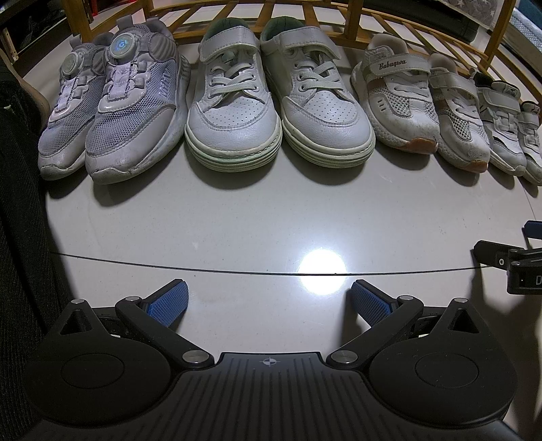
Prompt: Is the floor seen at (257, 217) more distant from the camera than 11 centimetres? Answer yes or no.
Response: yes

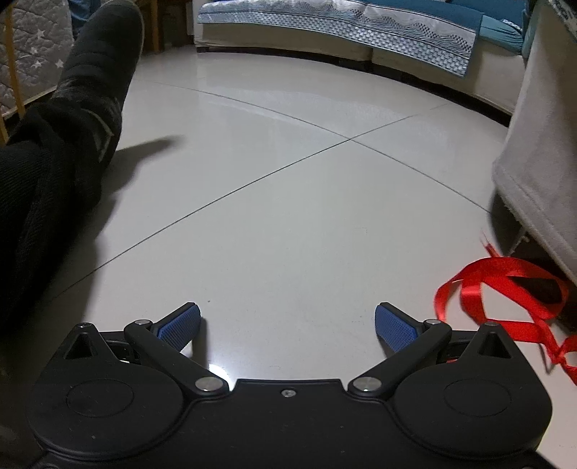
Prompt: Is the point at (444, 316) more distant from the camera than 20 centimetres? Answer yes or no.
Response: no

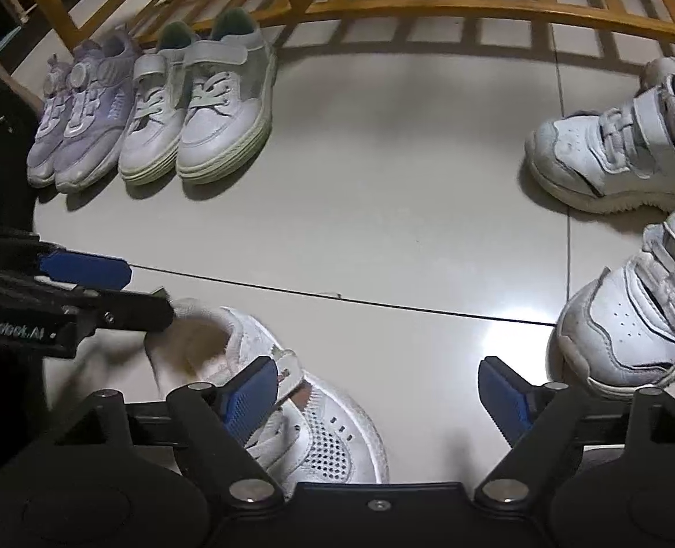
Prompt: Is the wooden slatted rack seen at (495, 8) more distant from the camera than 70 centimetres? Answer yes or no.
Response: no

